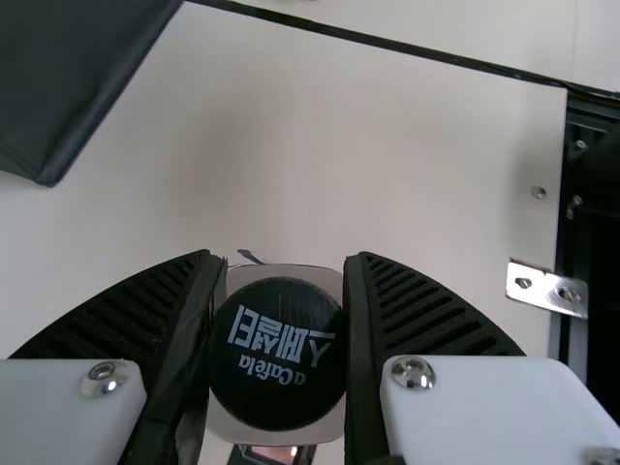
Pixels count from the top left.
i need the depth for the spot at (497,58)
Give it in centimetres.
44.2 cm.
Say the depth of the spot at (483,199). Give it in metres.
0.370 m.
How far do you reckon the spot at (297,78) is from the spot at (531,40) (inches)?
11.5 in.
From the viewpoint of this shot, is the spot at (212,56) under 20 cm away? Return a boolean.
False
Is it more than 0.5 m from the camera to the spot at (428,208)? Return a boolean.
False
